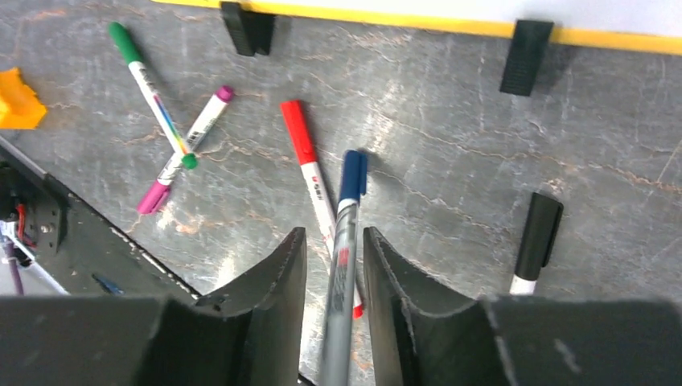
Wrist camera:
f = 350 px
Input: Does the mid-table whiteboard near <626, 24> lie on the left-hand or right-hand side of the gripper?
(A) right (B) left
Output: (A) right
Input: Estimate the left/right move needed to align the gripper with the marker near <117, 30>.
(A) left: 17.4 cm (B) right: 17.4 cm
Output: (A) left: 17.4 cm
Input: Tell me how much farther the gripper must advance to line up with the mid-table whiteboard.
(A) 1.9 cm (B) 17.9 cm (C) 8.4 cm (D) 3.9 cm
Output: (D) 3.9 cm
